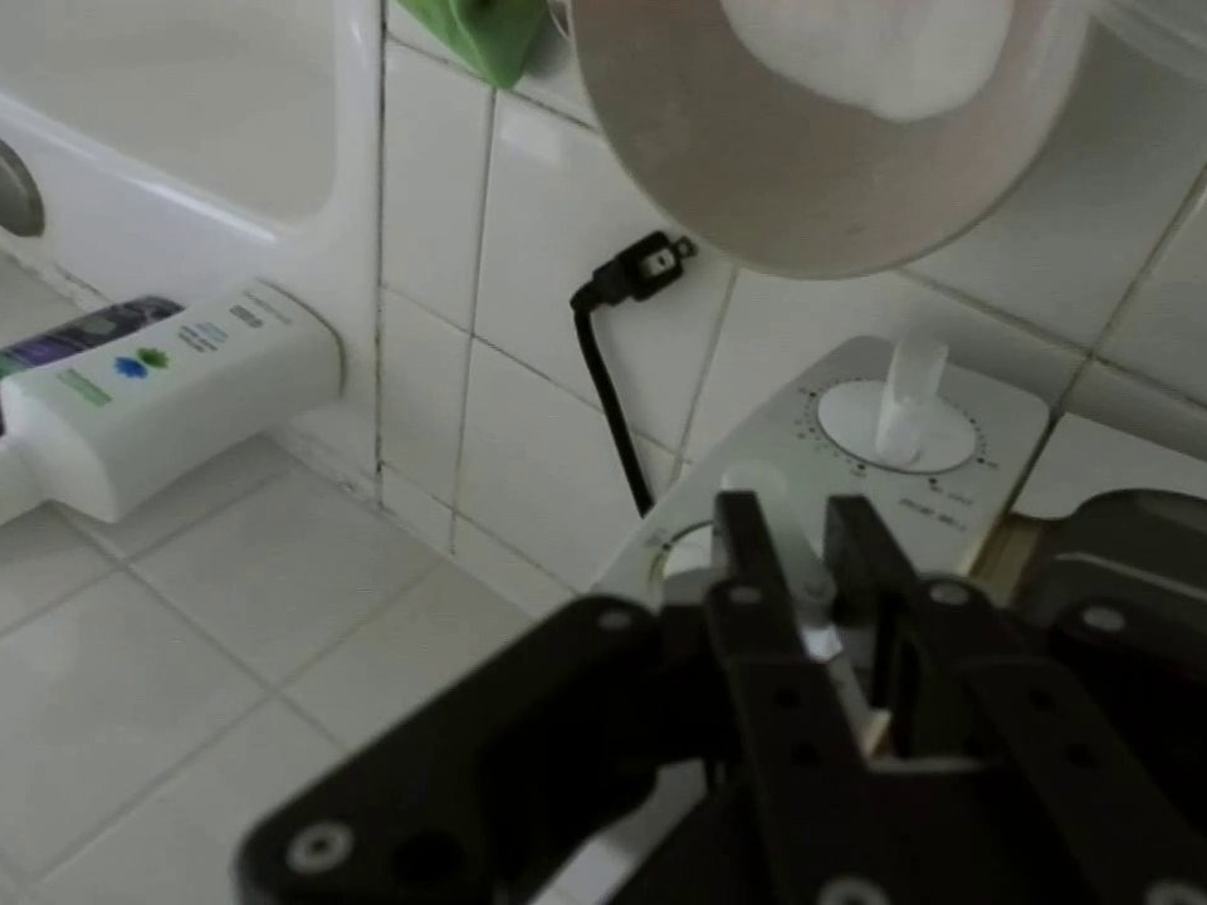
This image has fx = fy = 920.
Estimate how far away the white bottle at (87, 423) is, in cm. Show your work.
Real size ≈ 7.3 cm
Edges: (64, 360), (122, 514)
Size in pixels = √((122 - 64)² + (514 - 360)²) = 165 px
Distance = focal length · real size / size in pixels = 920 · 7.3 / 165 = 40.7 cm
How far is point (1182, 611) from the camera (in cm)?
18.2
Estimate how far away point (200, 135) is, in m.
0.457
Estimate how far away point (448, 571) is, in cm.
49.3
